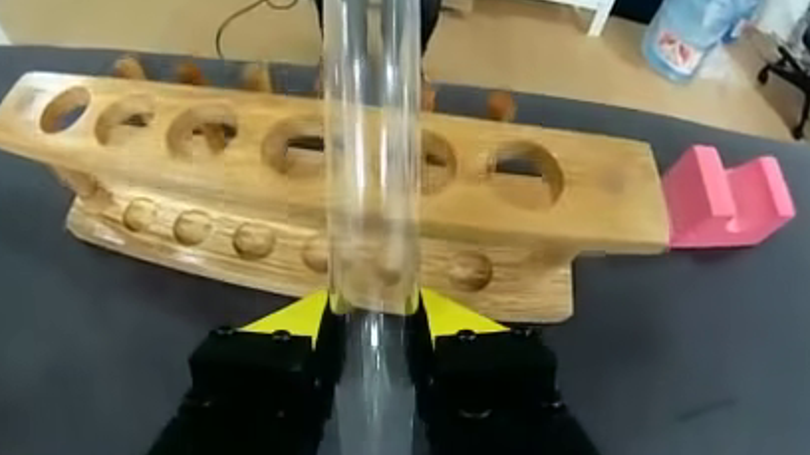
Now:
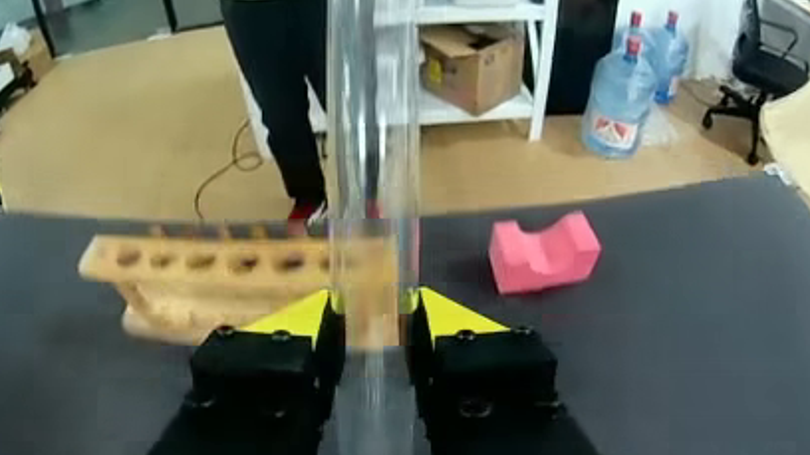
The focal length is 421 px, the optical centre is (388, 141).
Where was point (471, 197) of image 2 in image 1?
[518, 77]
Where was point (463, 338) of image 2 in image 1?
on the gripper
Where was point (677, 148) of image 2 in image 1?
[731, 91]
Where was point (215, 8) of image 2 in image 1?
out of view
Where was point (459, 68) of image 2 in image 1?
out of view
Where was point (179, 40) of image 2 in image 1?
out of view
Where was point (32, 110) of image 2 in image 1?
out of view
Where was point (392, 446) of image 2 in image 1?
on the gripper
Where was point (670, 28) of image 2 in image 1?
out of view
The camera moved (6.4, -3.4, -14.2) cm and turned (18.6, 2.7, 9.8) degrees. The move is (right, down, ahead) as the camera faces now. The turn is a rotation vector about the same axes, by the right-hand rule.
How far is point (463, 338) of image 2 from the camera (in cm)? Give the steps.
Same point in image 1: it moves with the camera, so can't triangulate
Estimated depth ≈ 8.0 cm
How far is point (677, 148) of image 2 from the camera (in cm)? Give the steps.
Same point in image 1: (731, 91)
Lens distortion: too large to triangulate
Estimated depth ≈ 155.7 cm
